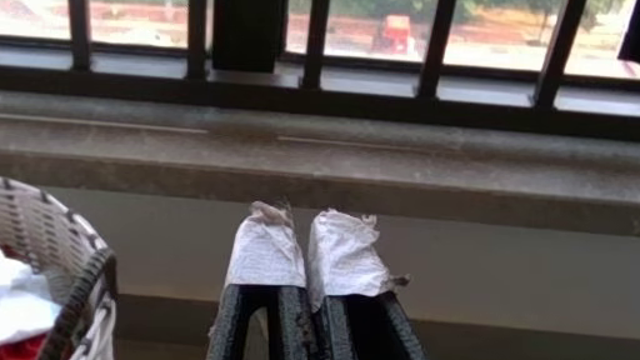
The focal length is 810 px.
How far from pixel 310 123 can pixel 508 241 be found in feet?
0.84

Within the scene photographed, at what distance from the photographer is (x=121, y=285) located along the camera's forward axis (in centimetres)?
97.3

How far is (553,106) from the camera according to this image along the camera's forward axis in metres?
0.92

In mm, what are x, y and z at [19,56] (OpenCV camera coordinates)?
(-338, -139, 907)

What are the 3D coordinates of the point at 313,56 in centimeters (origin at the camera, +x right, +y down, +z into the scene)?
(-0.9, -13.1, 90.0)

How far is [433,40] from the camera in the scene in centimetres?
89.0

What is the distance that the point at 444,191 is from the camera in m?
0.88

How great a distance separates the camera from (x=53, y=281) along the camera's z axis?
2.177 ft

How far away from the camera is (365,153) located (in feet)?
3.01

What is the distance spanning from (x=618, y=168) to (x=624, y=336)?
0.22m

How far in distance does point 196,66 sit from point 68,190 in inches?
7.80

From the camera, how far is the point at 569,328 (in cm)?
101.1

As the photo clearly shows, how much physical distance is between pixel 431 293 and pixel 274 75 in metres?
0.32

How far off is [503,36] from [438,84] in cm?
9.3

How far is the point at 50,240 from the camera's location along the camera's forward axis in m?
0.69

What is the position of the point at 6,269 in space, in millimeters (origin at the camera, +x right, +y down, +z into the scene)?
(-245, 69, 615)

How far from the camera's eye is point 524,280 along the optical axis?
3.161 feet

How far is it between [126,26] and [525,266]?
53.4 centimetres
